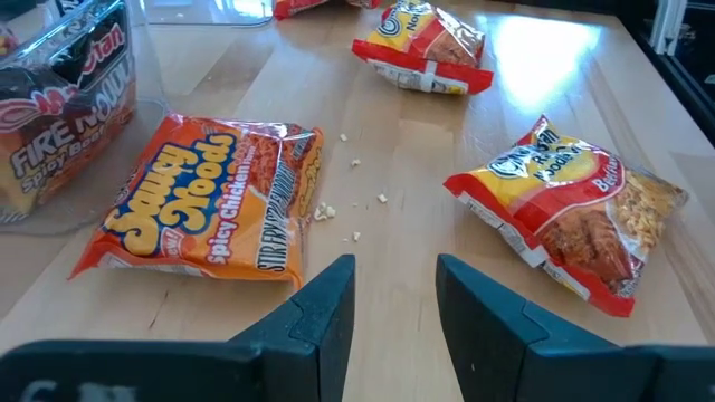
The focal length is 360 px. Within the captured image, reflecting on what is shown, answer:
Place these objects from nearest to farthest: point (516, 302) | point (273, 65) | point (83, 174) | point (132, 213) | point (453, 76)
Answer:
point (516, 302)
point (132, 213)
point (83, 174)
point (453, 76)
point (273, 65)

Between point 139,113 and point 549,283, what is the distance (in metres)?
0.34

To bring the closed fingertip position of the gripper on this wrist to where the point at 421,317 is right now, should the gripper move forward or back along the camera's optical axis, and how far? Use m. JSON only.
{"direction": "forward", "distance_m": 0.090}

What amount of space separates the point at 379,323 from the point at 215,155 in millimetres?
136

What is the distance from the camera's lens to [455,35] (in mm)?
353

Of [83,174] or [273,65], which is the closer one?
[83,174]

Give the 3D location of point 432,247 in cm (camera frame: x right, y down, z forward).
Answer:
(4.6, 2.7, 23.0)

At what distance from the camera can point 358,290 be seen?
20.8 centimetres

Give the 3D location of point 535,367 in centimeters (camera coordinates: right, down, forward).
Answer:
(2.7, 2.5, 5.6)

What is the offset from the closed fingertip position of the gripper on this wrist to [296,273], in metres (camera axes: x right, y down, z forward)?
(-0.042, 0.015, 0.072)

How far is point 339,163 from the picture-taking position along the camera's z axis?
0.903ft

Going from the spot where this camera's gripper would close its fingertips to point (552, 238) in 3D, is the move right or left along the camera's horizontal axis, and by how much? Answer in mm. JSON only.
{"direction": "right", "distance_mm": 97}

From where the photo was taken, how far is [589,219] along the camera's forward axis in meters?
0.20

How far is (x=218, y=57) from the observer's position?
0.37m

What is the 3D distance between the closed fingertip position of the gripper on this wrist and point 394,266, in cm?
11.2

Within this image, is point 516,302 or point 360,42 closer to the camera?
point 516,302

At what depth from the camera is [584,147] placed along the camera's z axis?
0.24 m

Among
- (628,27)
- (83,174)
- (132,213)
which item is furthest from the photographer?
(628,27)

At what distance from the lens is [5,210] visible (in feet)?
0.72

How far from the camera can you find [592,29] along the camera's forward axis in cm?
46.8

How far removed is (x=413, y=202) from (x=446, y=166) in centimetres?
4.8

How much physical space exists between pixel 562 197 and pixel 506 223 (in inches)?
1.33

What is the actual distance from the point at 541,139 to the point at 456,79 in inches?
3.93

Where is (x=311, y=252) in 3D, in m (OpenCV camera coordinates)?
(-0.031, 0.030, 0.223)

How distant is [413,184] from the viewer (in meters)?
0.27
